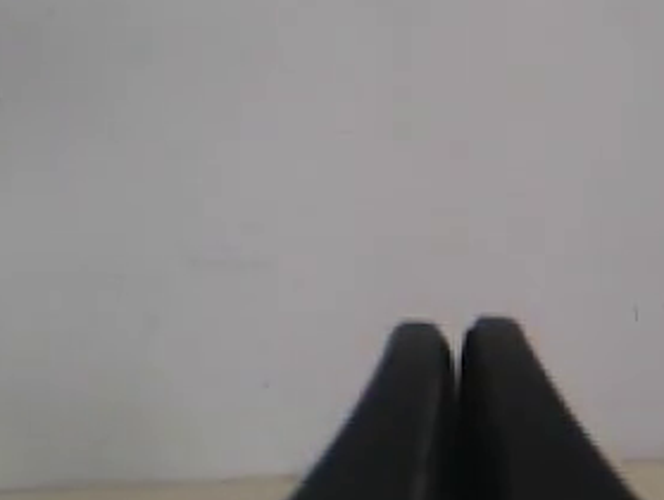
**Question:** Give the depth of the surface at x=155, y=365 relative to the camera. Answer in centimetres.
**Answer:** 72.7

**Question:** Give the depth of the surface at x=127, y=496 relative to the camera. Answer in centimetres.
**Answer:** 77.9

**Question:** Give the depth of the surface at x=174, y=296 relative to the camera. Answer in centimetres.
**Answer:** 69.8

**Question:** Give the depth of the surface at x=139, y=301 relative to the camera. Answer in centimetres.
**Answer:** 70.4

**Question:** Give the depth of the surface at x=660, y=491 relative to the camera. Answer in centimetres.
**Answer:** 67.4

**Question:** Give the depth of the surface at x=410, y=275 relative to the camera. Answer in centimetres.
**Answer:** 66.3

